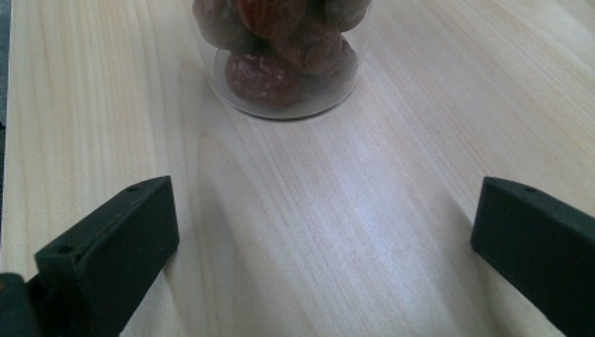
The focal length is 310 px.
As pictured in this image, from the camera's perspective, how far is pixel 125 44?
0.136m

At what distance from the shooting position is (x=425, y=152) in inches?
4.36

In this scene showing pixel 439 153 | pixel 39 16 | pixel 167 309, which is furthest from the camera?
pixel 39 16

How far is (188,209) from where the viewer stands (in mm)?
101

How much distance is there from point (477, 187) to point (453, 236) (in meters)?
0.021

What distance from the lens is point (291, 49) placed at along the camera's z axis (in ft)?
0.307

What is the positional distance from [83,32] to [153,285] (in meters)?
0.123

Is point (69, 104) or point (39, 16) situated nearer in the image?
point (69, 104)

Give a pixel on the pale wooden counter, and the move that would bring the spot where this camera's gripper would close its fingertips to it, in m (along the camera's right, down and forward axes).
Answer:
[351,232], offset (0.009, 0.012, -0.015)

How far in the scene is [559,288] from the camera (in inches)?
2.48

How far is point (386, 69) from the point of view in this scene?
0.423ft

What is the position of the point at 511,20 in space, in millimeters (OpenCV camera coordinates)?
(102, -71, 143)

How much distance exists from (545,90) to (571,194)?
0.046 meters

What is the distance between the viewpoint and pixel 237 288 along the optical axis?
90 mm

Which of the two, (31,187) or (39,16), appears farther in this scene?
(39,16)

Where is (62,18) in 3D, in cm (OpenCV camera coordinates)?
(-11.1, -7.2, 14.4)

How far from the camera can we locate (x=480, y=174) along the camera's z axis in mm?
107
